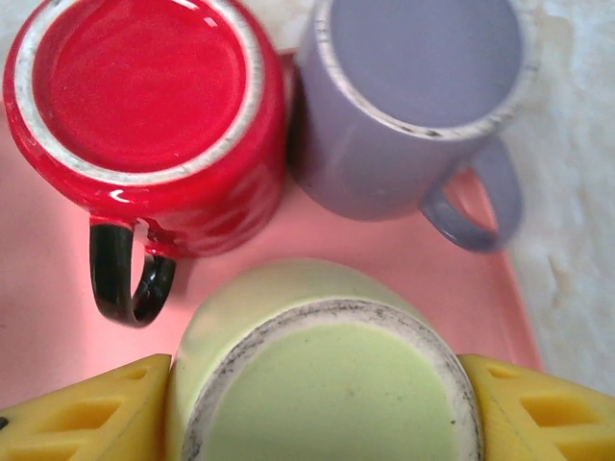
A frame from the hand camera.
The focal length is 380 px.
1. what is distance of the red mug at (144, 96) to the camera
roughly 108 mm
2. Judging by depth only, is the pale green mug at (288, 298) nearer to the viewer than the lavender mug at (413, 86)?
yes
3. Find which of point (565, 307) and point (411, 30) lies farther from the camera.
point (565, 307)
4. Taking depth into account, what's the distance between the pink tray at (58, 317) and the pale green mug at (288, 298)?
roughly 156 mm
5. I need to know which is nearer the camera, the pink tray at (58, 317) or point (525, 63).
point (525, 63)
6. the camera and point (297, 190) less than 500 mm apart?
yes
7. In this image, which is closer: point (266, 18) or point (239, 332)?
point (239, 332)
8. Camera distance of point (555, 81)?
roughly 228 mm
